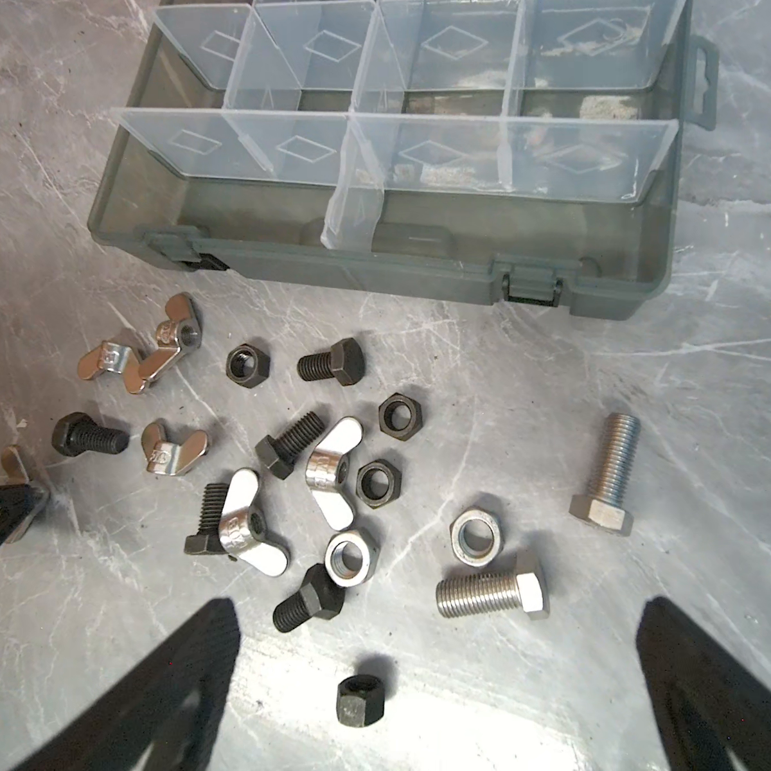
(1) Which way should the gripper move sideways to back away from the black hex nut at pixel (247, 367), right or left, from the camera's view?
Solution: Right
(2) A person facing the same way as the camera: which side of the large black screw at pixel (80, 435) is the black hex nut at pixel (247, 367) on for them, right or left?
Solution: Right
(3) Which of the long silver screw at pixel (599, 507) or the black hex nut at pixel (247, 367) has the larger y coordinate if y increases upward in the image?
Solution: The black hex nut
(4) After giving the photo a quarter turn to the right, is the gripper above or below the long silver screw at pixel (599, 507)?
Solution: Above
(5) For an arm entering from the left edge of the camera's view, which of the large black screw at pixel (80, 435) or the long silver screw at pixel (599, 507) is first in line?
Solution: The large black screw
